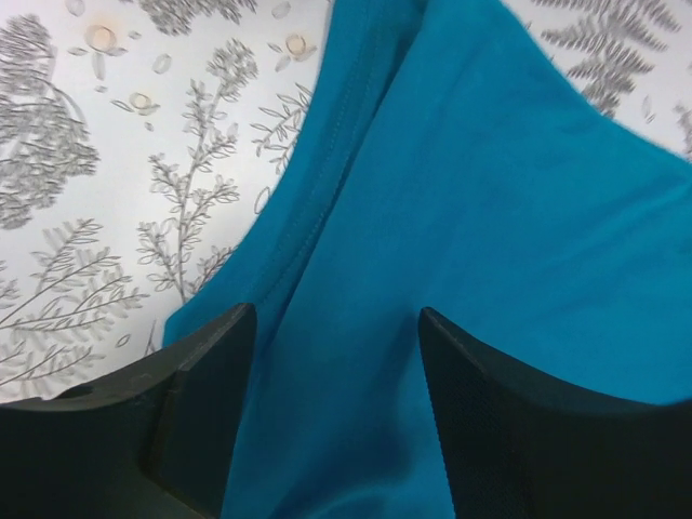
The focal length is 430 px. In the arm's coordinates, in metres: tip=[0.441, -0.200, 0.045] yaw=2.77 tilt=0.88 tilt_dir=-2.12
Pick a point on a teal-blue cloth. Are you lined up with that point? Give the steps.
Teal-blue cloth: pixel (457, 184)
Spot straight below the gripper: (333, 314)
Offset right in the picture ~ 0.047 m
Offset up in the picture ~ 0.047 m
Picture right, in the arm's axes = (cos(yaw), sin(yaw)) = (cos(2.77), sin(2.77)) = (-0.932, 0.363)
Picture up, in the arm's axes = (-sin(yaw), cos(yaw)) = (-0.363, -0.932)
Move = offset right * picture right + offset up * picture up = 0.047 * (-0.932, 0.363) + 0.047 * (-0.363, -0.932) = (-0.061, -0.027) m
New position = tip + move = (0.441, -0.200) + (-0.061, -0.027) = (0.380, -0.227) m
Distance to move = sqrt((-0.061)**2 + (-0.027)**2) = 0.067 m
Lined up (within 0.02 m)? 0.067 >= 0.02, so no
